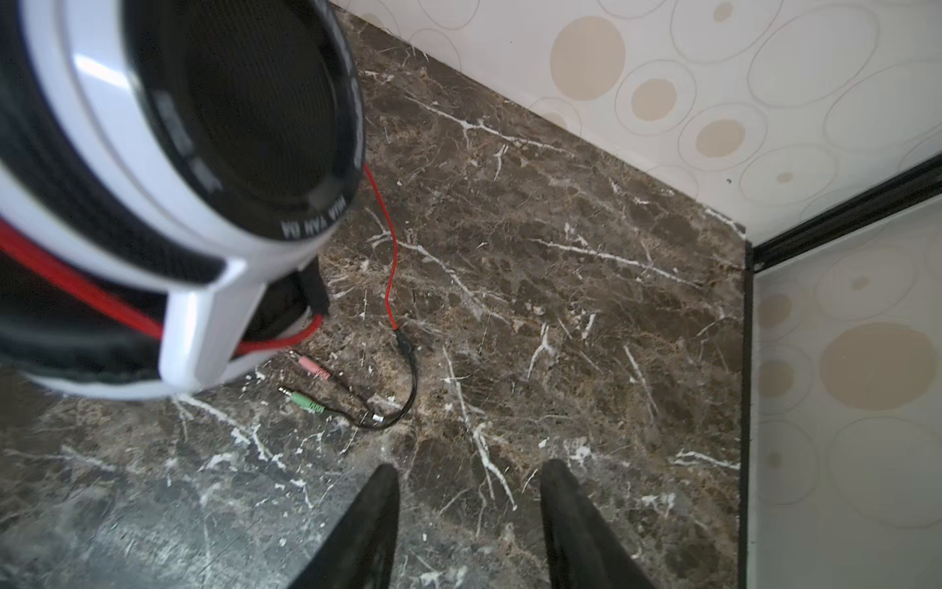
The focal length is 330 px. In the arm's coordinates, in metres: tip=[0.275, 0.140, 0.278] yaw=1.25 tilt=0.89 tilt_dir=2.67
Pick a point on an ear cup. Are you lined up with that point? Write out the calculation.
Ear cup: at (86, 201)
Where the gripper would land if it went straight down: (415, 454)
Error right in the picture ≈ -0.082 m
Error up in the picture ≈ 0.048 m
Picture right, in the arm's axes = (cos(yaw), sin(yaw)) = (cos(1.25), sin(1.25)) = (0.315, 0.949)
Picture up, in the arm's axes = (-sin(yaw), cos(yaw)) = (-0.949, 0.315)
Move = error right × picture right + error up × picture up = -0.082 × (0.315, 0.949) + 0.048 × (-0.949, 0.315) = (-0.071, -0.063) m
Target = tip + move = (0.275, 0.140) + (-0.071, -0.063) = (0.204, 0.077) m
Distance to move = √((-0.071)² + (-0.063)²) = 0.095 m
Lined up (within 0.02 m)? 0.095 ≥ 0.02, so no
